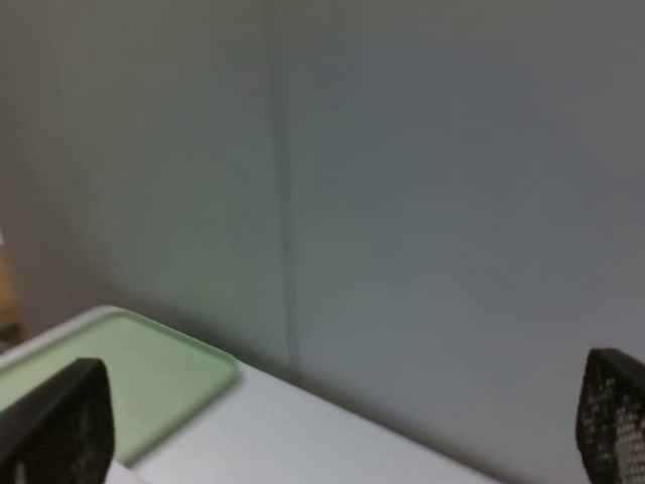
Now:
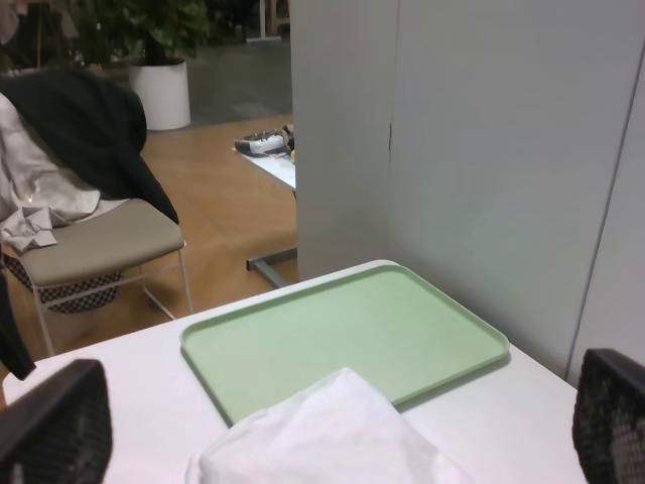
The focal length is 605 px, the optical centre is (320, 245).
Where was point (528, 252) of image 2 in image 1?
[232, 270]
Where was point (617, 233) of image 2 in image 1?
[293, 237]
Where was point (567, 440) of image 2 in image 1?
[295, 438]
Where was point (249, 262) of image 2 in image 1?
out of view
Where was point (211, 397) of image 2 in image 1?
out of view
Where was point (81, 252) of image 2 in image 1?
out of view
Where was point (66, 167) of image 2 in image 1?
out of view
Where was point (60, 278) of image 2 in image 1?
out of view
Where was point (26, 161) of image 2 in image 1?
out of view
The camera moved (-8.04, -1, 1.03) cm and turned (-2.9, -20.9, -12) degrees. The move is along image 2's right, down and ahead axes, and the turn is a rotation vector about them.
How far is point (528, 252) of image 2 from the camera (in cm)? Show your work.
In image 1: (232, 270)
Lens distortion: small
With the camera's turn undone = (232, 270) rotated by (2.9, 20.9, 12) degrees = (454, 244)
Shift in x = 454 - 528 = -74 px
Pixels from centre = 454 - 320 = 134 px
Depth = (focal length · move right - pixels from centre · move ahead) / shift = (605 · (-8.04) - 134 · 1.03) / (-74) = (-4864.2 - 138.02) / (-74) = -5002.22 / (-74) = 67.6 cm
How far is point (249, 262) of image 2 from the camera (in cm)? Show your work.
In image 1: out of view, so can't triangulate
Depth by eye ≈ 227.2 cm
